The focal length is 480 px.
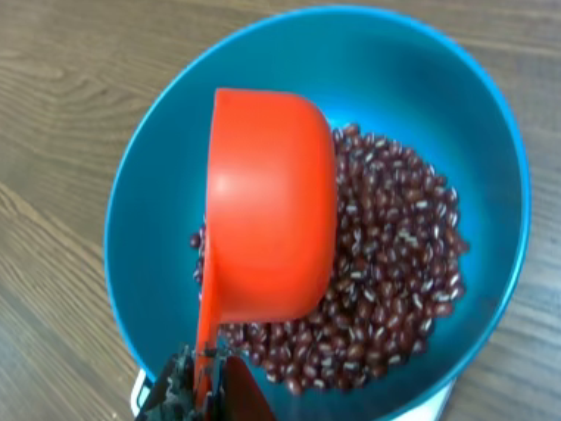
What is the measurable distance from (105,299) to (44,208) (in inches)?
4.45

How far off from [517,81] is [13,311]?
38.2 cm

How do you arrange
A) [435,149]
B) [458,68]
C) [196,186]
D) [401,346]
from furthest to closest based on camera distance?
[196,186] > [435,149] > [401,346] > [458,68]

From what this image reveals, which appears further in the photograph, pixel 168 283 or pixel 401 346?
pixel 168 283

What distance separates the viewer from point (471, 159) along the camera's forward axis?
19.7cm

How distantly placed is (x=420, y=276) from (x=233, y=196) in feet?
0.416

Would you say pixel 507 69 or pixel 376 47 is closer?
pixel 376 47

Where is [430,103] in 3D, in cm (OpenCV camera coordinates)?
(6.1, -4.4, 20.5)

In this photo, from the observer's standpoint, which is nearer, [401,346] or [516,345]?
[401,346]

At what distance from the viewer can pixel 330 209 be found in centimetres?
10.9

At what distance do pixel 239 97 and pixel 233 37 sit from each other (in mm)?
107

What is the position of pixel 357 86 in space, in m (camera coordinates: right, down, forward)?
(0.035, -0.058, 0.227)

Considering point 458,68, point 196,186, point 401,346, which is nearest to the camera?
point 458,68

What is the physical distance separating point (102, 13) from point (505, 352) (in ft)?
1.367

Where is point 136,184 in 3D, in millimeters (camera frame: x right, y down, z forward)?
(-70, -12, 224)

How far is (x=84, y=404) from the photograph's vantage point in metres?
0.312

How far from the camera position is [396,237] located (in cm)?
21.3

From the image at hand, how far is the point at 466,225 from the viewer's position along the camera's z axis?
8.16 inches

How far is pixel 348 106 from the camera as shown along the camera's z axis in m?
0.239

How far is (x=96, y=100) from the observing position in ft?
1.302

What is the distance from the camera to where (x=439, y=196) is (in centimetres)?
21.5

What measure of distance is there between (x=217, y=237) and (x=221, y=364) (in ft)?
0.087

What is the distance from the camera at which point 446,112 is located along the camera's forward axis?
0.650 feet
